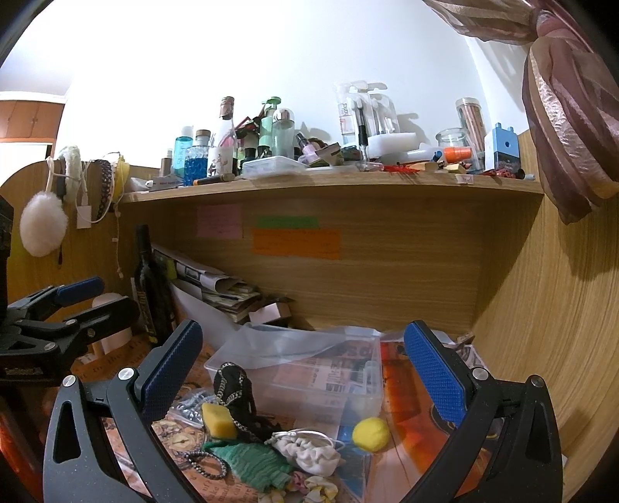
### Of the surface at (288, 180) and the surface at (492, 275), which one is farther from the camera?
The surface at (492, 275)

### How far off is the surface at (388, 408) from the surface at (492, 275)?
305 millimetres

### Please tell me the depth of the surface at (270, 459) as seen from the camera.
186 millimetres

